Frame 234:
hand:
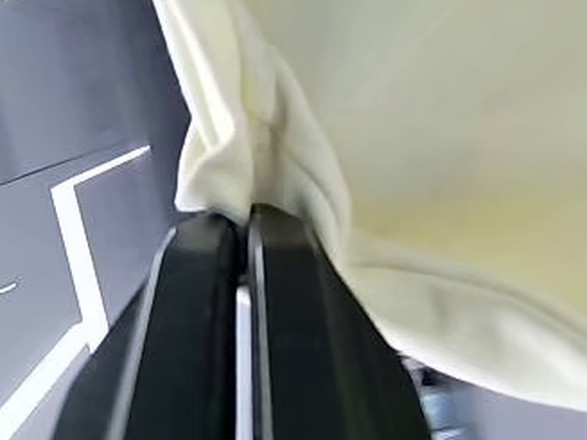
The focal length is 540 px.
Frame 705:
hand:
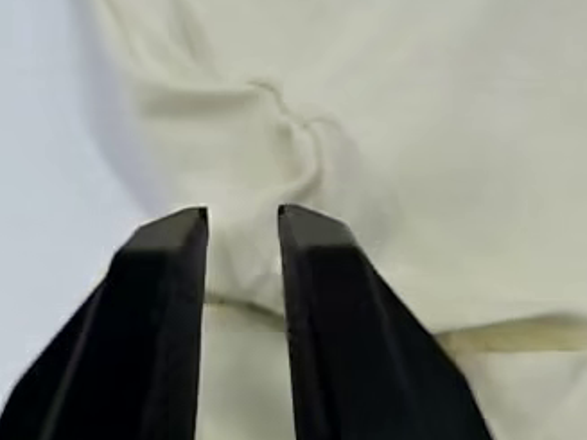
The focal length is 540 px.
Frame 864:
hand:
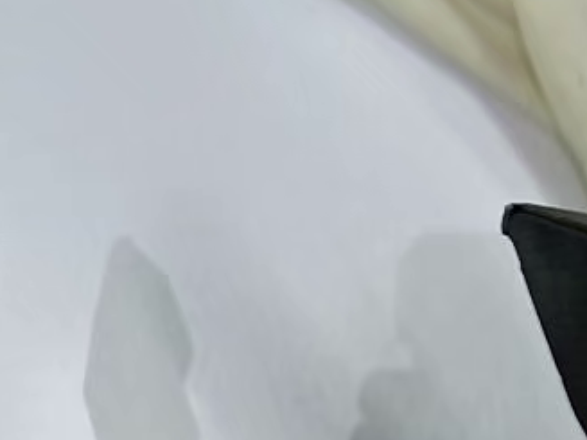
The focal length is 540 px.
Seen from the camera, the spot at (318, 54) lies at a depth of 6.0 inches.
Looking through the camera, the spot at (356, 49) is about 6.0 inches away.
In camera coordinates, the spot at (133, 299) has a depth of 5.3 inches.
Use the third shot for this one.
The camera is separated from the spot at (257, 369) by 5.1 inches.
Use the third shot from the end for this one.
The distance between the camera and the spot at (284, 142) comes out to 3.7 inches.
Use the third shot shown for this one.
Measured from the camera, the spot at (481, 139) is 5.6 inches away.
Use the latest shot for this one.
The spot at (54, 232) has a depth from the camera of 5.5 inches.
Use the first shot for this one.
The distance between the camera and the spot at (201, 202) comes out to 3.4 inches.
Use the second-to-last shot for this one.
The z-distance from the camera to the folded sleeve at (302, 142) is 5.6 inches.
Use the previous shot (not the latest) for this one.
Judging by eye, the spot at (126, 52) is 5.8 inches from the camera.
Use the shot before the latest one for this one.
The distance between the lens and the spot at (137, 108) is 5.7 inches.
